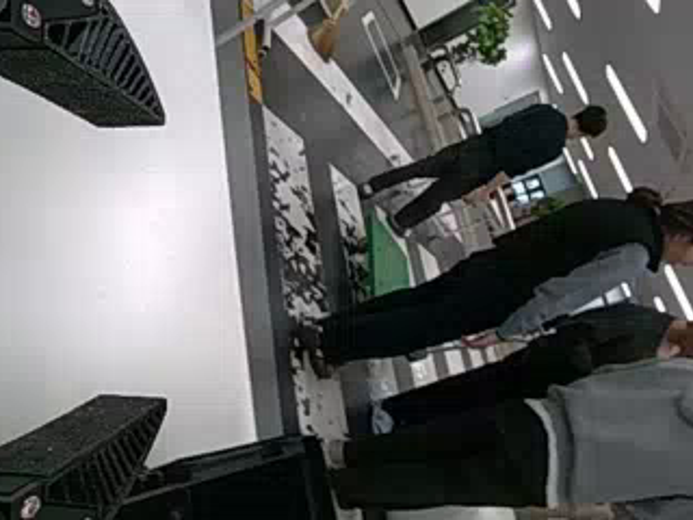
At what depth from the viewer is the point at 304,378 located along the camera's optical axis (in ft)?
6.744

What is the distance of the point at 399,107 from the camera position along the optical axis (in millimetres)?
5898

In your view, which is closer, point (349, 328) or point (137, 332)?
point (137, 332)

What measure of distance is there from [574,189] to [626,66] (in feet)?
7.048

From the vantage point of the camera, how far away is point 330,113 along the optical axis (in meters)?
3.518

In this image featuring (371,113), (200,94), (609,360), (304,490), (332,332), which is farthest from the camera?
(371,113)

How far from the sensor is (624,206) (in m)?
1.648

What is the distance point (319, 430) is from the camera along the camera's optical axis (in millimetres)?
2020

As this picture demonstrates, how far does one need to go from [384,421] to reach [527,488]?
1.002 metres

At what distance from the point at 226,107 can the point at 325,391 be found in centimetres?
141.8

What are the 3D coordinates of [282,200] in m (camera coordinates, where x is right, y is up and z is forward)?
(-0.331, 0.306, 2.418)

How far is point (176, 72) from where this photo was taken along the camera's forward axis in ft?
2.132

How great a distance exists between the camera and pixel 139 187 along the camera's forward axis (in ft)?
1.687

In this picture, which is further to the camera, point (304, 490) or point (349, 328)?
point (349, 328)

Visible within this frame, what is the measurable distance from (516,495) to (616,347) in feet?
2.256

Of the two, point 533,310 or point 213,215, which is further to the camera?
point 533,310

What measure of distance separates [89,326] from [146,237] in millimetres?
125

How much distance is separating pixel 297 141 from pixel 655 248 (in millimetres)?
1940

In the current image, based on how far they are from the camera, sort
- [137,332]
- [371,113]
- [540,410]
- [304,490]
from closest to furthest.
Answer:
[304,490] → [137,332] → [540,410] → [371,113]

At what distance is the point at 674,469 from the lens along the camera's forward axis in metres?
1.355

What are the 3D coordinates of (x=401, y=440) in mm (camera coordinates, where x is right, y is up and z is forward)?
(219, -723, 1883)

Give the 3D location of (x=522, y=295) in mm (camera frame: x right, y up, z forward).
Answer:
(647, -132, 1740)

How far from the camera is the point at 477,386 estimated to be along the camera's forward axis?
2156mm
